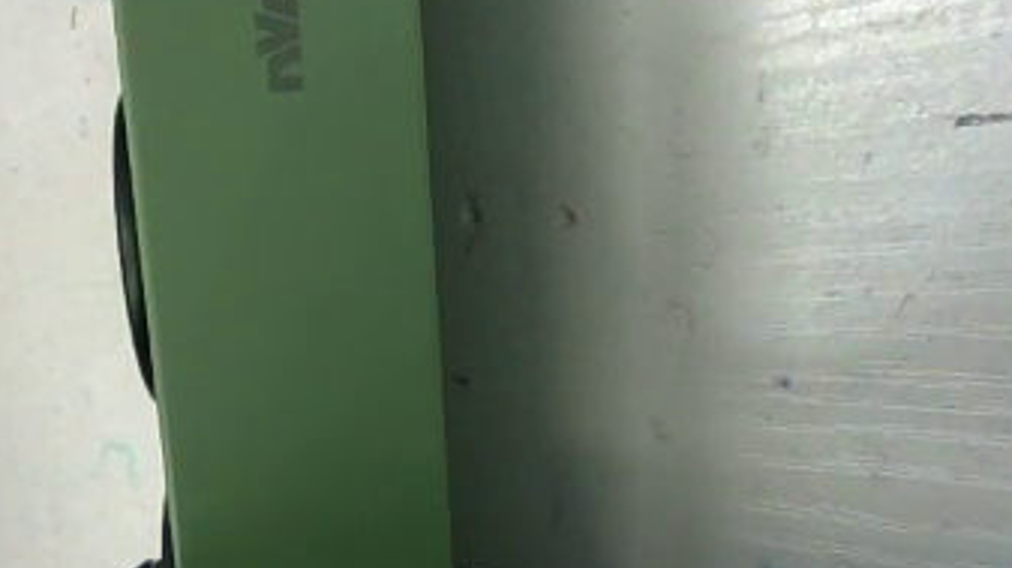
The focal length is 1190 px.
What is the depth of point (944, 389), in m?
0.105
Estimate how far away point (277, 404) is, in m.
0.114
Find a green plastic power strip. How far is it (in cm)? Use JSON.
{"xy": [259, 166], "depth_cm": 10.8}
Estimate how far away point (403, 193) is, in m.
0.109
